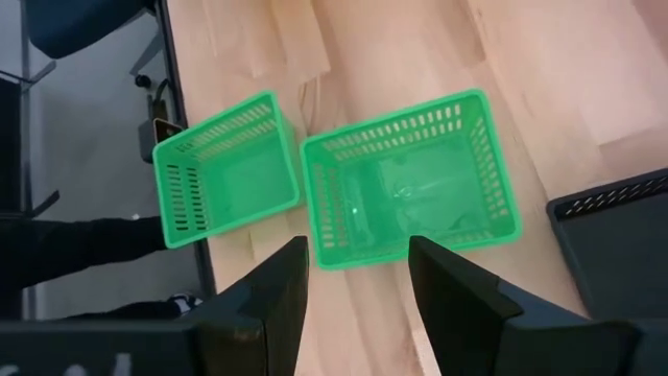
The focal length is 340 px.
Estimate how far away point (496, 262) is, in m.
0.276
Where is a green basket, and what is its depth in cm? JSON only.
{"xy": [407, 172], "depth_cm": 31.2}
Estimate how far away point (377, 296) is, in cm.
30.6
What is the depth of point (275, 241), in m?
0.352
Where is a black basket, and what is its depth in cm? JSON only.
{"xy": [609, 219], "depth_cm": 25.1}
